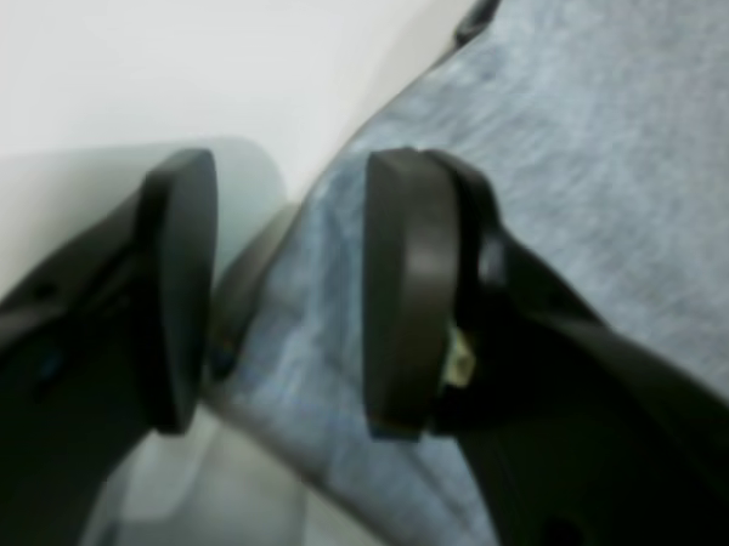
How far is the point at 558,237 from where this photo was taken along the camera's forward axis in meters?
0.180

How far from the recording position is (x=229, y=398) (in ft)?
0.465

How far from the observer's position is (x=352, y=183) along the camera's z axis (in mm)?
147

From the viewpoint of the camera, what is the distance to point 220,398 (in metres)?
0.141

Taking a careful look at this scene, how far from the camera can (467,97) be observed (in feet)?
0.533

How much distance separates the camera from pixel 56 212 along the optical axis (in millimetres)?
124

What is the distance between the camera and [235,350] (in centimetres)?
14.2

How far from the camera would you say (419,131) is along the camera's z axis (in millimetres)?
156
